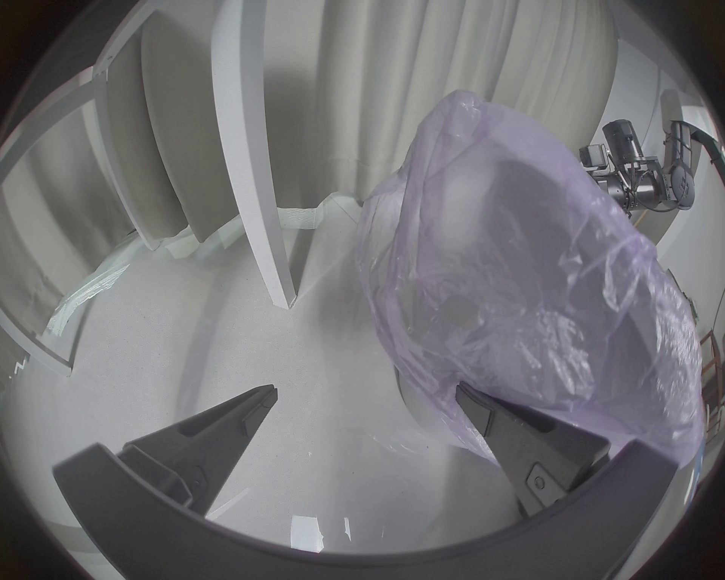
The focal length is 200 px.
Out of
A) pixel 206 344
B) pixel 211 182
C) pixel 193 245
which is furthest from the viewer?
pixel 193 245

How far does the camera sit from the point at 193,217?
10.31 inches

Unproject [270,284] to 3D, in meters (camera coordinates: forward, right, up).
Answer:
(0.223, -0.110, 0.007)

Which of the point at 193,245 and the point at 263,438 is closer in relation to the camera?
the point at 263,438

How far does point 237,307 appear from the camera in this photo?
257 mm

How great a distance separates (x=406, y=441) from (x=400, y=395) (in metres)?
0.055

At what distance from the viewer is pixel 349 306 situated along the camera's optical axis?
0.283 metres

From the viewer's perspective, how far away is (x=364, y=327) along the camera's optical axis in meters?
0.266

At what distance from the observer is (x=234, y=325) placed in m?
0.240

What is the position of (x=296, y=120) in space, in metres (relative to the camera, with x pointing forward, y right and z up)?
(0.245, -0.107, 0.276)

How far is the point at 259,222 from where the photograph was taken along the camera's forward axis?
0.150 metres

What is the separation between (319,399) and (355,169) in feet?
1.359

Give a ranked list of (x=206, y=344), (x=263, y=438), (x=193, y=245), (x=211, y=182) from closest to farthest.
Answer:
1. (x=263, y=438)
2. (x=206, y=344)
3. (x=211, y=182)
4. (x=193, y=245)

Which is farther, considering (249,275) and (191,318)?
(249,275)

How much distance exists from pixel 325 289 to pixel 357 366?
126mm

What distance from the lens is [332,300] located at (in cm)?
28.7

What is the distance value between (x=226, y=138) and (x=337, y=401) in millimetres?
261

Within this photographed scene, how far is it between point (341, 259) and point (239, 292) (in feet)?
0.588

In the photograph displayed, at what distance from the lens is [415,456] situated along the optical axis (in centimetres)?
17.2

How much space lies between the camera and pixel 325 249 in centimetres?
36.0

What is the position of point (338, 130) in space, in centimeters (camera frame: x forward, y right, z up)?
(31.0, -4.5, 30.7)

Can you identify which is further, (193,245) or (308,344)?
(193,245)

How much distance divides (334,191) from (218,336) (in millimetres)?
379
